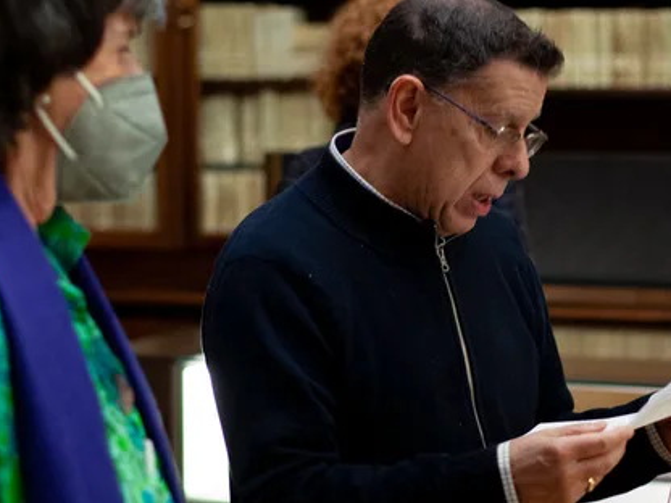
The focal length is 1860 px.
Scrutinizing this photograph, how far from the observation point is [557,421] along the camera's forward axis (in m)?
2.11

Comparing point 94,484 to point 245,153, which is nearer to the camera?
point 94,484

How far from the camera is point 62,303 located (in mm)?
1385

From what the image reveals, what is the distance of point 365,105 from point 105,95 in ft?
2.06

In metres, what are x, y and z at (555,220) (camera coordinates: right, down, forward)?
(0.64, -0.09, 5.42)

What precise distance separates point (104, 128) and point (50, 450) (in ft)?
0.90

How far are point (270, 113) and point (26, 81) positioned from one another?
4.21 meters

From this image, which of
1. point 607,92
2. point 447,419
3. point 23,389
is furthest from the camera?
point 607,92

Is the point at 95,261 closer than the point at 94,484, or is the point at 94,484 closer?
the point at 94,484

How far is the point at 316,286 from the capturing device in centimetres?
193

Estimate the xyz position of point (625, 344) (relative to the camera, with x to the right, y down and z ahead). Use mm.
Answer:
(819, 262, 5237)

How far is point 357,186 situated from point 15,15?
682mm

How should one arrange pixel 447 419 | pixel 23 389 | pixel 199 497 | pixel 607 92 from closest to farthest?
1. pixel 23 389
2. pixel 447 419
3. pixel 199 497
4. pixel 607 92

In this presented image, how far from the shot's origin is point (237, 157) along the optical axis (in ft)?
18.3

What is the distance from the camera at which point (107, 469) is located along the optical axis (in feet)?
4.49

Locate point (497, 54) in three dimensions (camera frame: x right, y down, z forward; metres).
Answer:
(0.17, -0.21, 1.98)

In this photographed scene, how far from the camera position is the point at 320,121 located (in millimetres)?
5613

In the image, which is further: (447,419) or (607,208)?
(607,208)

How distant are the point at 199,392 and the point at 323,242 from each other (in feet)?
6.32

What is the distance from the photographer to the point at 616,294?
526cm

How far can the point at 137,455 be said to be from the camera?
4.87 ft

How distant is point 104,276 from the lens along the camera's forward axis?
5.76 metres
